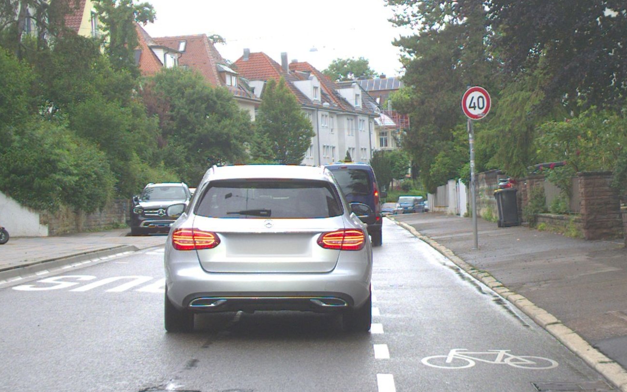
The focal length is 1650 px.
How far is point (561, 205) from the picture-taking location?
36377 mm

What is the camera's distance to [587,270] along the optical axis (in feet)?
66.7

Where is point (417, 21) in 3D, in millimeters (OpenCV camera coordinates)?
(4930, -8244, 78147)

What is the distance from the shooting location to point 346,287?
42.7 feet

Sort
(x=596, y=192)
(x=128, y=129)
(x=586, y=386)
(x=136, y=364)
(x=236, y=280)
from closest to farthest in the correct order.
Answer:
(x=586, y=386)
(x=136, y=364)
(x=236, y=280)
(x=596, y=192)
(x=128, y=129)

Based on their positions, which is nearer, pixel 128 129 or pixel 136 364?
pixel 136 364

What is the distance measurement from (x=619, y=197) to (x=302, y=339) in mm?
16329

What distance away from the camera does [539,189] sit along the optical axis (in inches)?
1551

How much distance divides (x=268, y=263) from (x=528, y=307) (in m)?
4.66

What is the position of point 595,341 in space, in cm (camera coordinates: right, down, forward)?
(219, 113, 1281)

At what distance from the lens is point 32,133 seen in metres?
48.7

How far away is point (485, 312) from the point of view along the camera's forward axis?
1642 cm

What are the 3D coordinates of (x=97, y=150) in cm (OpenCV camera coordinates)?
(-729, -154, 5561)

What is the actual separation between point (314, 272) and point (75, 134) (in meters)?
45.1

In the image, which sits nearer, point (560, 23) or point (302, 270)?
point (302, 270)

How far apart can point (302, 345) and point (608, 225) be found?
16549 mm

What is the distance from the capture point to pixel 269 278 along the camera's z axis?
12937 millimetres

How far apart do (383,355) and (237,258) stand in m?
1.42

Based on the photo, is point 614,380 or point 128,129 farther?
point 128,129

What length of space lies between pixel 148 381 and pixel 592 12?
13.8m

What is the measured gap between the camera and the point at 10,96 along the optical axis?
48.3 metres

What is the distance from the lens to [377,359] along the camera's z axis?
1252 cm

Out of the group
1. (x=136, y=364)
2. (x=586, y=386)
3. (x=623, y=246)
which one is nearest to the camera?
(x=586, y=386)
